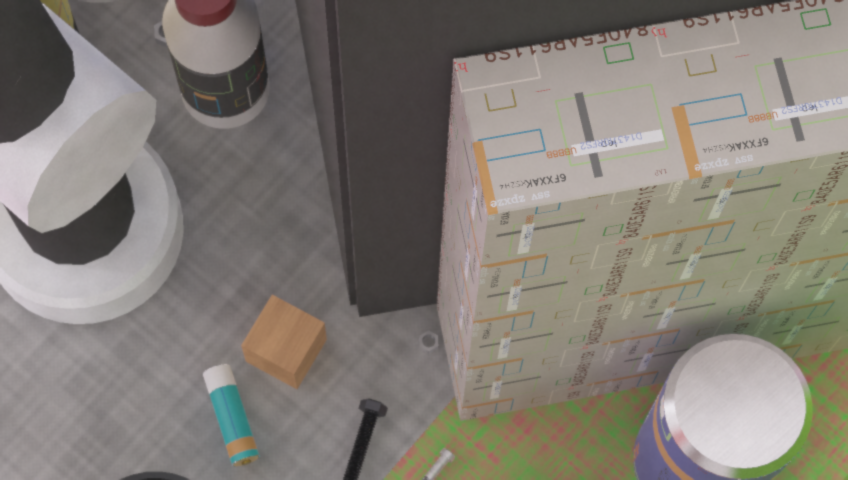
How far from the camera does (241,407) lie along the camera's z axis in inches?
36.50

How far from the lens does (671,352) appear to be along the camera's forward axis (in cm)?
88.7

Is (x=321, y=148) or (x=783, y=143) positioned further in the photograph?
(x=321, y=148)

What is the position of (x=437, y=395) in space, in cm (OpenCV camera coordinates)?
(0.7, 7.9, 94.2)

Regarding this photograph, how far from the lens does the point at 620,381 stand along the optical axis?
3.030 ft

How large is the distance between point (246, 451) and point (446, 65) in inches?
12.12

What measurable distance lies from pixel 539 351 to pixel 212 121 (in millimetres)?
245

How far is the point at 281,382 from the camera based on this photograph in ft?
3.094

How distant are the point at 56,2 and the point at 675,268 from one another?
0.350 metres

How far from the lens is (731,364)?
32.41 inches

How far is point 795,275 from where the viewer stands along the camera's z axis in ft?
2.627

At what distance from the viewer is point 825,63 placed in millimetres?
668

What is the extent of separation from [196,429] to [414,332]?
121mm

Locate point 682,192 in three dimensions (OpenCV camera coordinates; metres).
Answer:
(0.093, -0.017, 0.666)

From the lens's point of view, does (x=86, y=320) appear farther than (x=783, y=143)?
Yes

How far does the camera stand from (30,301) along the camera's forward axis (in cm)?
92.6

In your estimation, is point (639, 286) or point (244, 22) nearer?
point (639, 286)
